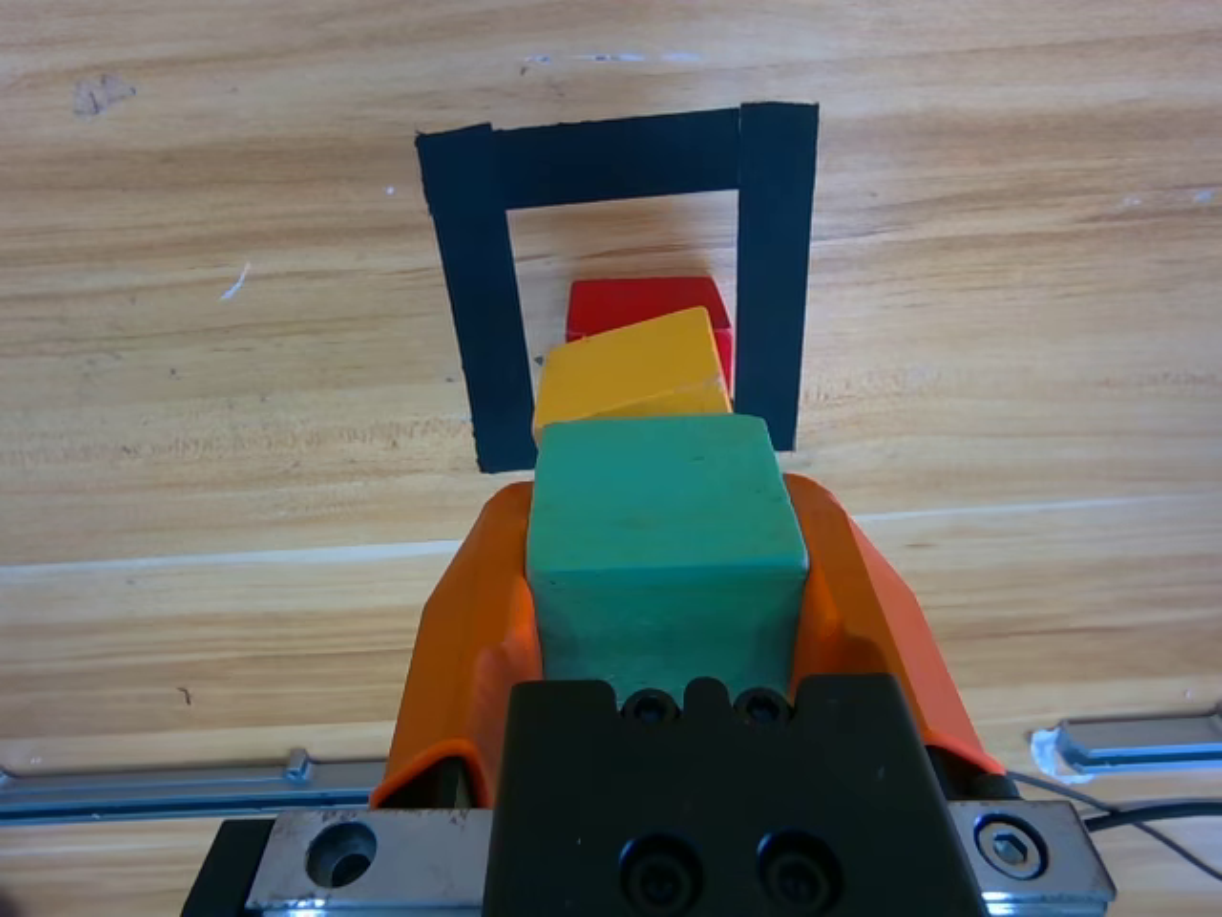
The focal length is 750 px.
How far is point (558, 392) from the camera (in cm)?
15.8
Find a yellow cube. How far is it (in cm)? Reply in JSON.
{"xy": [652, 367], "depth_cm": 15.3}
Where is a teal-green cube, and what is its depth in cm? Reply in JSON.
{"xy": [663, 543], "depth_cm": 11.0}
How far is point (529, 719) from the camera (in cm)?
7.6
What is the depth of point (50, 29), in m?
0.178
